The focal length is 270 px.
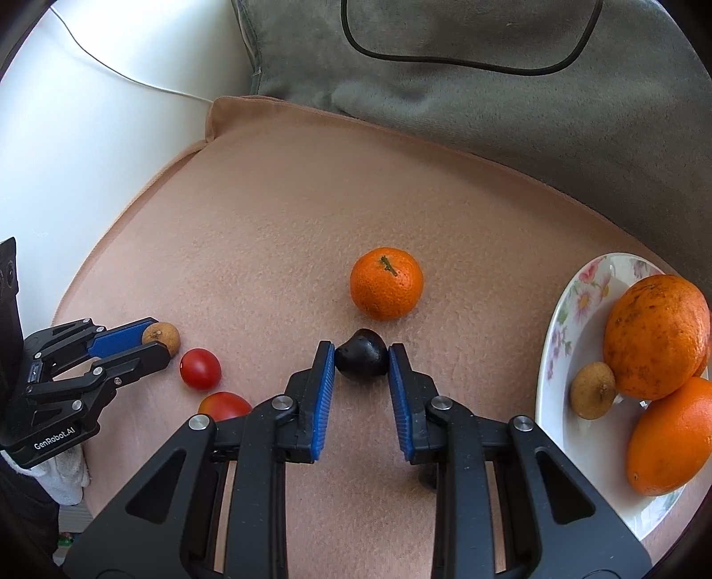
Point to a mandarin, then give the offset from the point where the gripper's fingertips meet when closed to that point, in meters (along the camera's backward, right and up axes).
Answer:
[386,284], offset (0.005, 0.011, 0.035)

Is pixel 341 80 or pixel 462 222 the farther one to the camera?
pixel 341 80

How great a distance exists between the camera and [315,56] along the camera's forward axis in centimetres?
20.2

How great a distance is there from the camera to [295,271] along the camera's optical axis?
166 millimetres

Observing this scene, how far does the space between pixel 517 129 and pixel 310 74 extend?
0.216 metres

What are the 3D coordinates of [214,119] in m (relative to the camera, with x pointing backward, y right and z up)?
(-0.261, -0.178, 0.200)

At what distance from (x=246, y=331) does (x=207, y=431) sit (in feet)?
0.304

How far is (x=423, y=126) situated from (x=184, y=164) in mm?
275

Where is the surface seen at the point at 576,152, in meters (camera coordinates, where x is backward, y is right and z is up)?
(-0.112, 0.131, 0.078)

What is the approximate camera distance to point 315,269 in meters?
0.165

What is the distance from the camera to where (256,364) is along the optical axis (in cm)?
13.9

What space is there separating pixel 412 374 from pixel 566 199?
0.169 m

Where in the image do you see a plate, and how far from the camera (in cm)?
(574,356), 10.1 cm

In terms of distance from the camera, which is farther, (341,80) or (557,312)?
(341,80)

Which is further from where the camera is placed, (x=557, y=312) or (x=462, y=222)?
(x=462, y=222)

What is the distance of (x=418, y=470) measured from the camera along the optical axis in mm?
103

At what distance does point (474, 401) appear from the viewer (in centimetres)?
11.5

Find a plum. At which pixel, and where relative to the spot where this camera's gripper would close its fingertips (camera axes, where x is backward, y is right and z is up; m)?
(361,354), offset (0.016, 0.000, 0.005)

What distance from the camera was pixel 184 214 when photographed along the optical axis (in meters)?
0.212

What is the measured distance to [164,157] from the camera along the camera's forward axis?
244 millimetres
